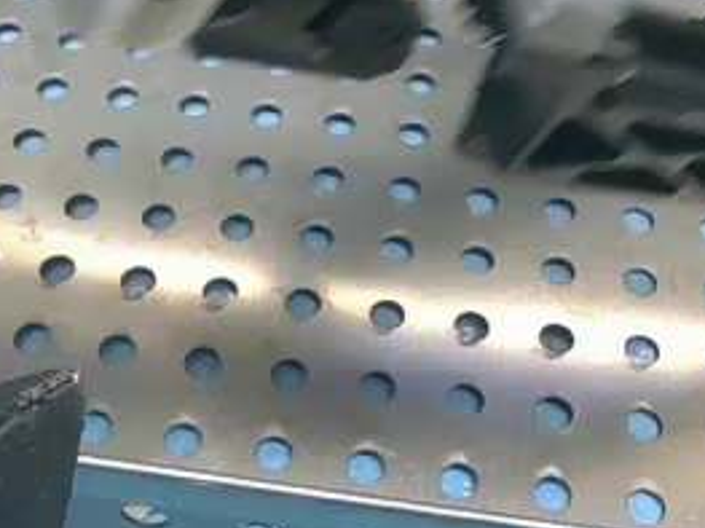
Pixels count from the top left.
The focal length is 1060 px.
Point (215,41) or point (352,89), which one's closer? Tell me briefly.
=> Point (215,41) is closest.
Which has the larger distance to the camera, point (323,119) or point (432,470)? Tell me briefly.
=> Point (323,119), it's more distant.
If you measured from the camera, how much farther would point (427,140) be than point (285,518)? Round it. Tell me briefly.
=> 8 cm more distance.
